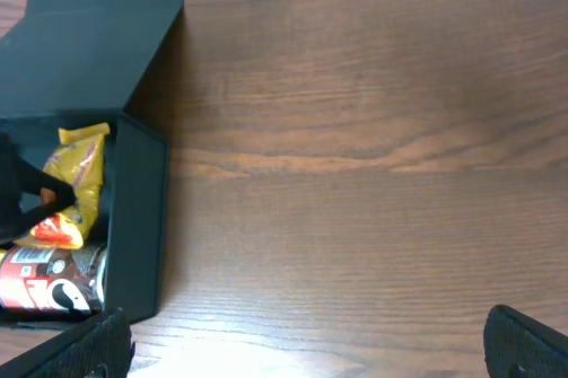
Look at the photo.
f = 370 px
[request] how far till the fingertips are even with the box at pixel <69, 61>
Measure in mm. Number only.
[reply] 312
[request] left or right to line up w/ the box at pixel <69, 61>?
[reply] left
